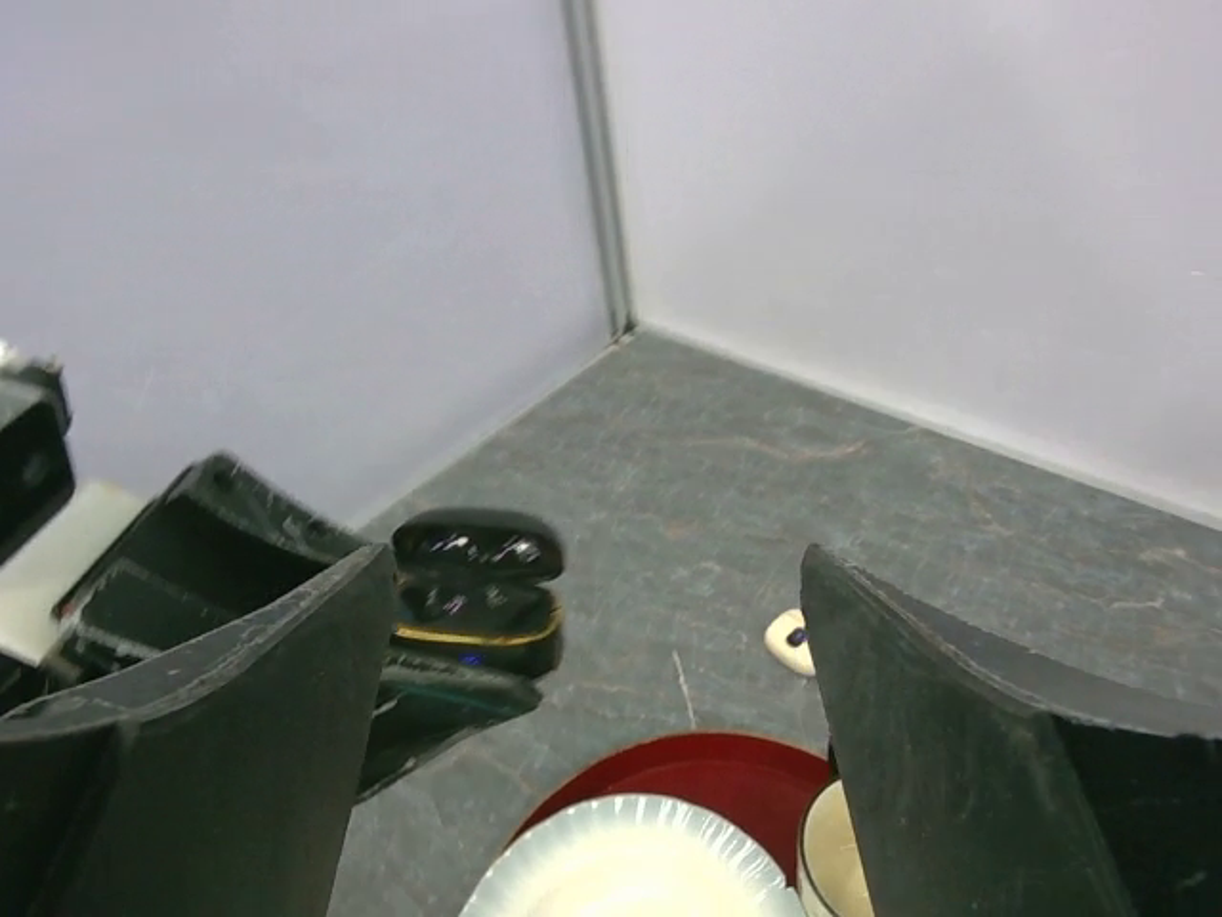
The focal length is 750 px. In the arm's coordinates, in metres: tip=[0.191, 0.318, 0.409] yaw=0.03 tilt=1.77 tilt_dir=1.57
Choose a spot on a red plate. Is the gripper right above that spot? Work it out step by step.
Red plate: pixel (757, 782)
Where the gripper would land: below the image
Offset right in the image ≈ 0.047 m
Offset up in the image ≈ 0.157 m
Image right, in the arm's axes = (cos(yaw), sin(yaw)) = (cos(0.03), sin(0.03)) = (1.000, 0.030)
Image up, in the arm's axes = (-sin(yaw), cos(yaw)) = (-0.030, 1.000)
Move = offset right × image right + offset up × image up = 0.047 × (1.000, 0.030) + 0.157 × (-0.030, 1.000) = (0.042, 0.158) m
Goal = tip + move = (0.191, 0.318) + (0.042, 0.158) = (0.233, 0.476) m
Distance to move = √(0.042² + 0.158²) = 0.163 m
Lined up (within 0.02 m)? 0.163 ≥ 0.02, so no
